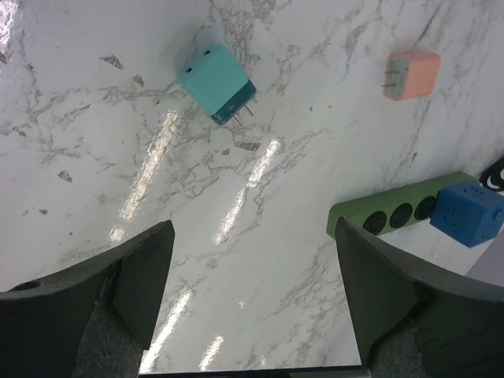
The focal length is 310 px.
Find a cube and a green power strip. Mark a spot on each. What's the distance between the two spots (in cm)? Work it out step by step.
Cube: at (468, 214), depth ≈ 37.4 cm
Green power strip: at (386, 212), depth ≈ 37.6 cm
Difference across the image ≈ 10.1 cm
Depth difference = 37.6 - 37.4 = 0.2 cm
Total distance = √(difference across the image² + depth difference²) = √(10.1² + 0.2²) = 10.1 cm
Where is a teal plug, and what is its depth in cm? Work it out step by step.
Position in the image: (216, 80)
Edge pixels: (196, 57), (239, 109)
Size in the image = √((239 - 196)² + (109 - 57)²) = 67 px
Actual size ≈ 4.8 cm
Depth = focal length × actual size / size in the image = 310 × 4.8 / 67 = 22.2 cm
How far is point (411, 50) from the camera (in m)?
0.316
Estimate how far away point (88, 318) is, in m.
0.076
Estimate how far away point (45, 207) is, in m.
0.233
